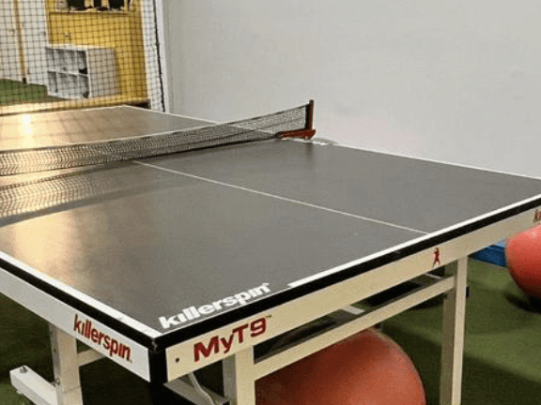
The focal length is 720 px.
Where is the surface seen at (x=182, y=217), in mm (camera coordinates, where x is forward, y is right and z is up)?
(2078, -240, -43)

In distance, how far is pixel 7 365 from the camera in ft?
9.91

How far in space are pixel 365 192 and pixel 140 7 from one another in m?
4.54

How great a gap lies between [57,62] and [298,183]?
24.9 feet

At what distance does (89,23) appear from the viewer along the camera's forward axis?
8254 mm

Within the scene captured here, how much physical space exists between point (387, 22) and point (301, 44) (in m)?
0.79

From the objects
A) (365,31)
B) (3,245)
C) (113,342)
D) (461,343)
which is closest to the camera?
(113,342)

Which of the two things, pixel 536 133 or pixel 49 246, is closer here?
pixel 49 246

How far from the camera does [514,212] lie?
6.95 feet

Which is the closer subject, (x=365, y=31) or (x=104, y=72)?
(x=365, y=31)

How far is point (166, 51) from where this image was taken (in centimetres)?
621

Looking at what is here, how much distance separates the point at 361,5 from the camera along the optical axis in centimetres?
449

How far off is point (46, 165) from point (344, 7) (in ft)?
8.29

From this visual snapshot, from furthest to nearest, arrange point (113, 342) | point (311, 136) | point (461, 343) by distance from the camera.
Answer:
point (311, 136), point (461, 343), point (113, 342)

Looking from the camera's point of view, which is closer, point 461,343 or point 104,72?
point 461,343

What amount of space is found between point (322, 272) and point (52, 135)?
2293 mm

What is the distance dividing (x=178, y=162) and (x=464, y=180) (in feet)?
3.68

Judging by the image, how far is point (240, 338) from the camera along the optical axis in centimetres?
148

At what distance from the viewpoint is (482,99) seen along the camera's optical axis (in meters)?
3.96

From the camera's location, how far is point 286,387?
74.5 inches

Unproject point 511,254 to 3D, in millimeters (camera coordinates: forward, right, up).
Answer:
(3230, 1127, -244)

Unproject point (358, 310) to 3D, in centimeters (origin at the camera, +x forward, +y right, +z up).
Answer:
(207, 26, -31)

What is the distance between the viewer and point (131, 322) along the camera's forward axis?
140 centimetres
